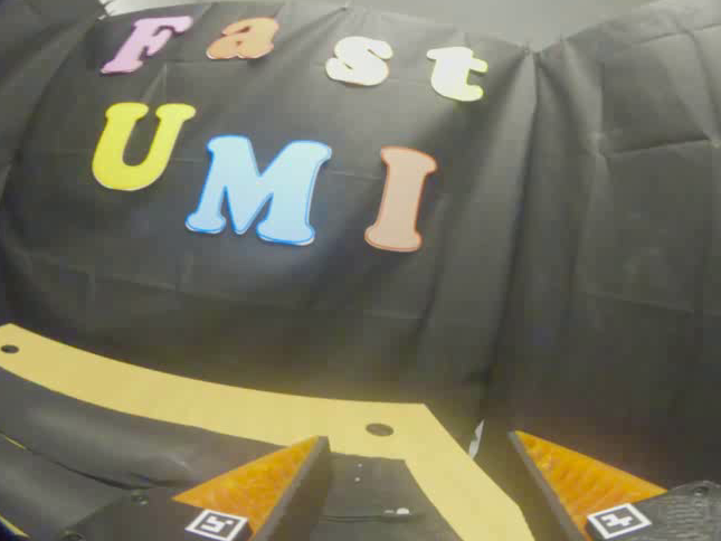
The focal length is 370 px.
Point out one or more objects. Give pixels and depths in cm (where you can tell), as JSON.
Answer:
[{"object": "legs", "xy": [70, 434]}, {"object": "table", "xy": [261, 413], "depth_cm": 61.2}]

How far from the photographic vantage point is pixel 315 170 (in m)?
0.926

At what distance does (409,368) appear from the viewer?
965 mm

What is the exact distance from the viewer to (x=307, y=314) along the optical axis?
896 mm

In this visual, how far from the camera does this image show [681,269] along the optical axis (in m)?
0.500

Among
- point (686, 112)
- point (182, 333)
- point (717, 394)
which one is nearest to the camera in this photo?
point (717, 394)

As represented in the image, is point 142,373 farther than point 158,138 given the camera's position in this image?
No

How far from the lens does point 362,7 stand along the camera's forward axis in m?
0.955

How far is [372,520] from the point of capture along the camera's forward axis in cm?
33.2

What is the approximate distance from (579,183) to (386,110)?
23.57 inches

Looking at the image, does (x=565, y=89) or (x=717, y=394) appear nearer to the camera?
(x=717, y=394)

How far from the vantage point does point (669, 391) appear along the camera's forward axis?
0.454 metres

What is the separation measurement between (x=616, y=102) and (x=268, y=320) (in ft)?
3.716

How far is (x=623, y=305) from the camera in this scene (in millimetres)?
619

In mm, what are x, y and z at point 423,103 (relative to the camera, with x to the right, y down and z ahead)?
(172, -581, 989)

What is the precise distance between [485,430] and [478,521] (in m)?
0.640

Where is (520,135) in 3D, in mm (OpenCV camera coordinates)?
(482, -484, 978)

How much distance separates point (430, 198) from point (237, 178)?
1.764 ft
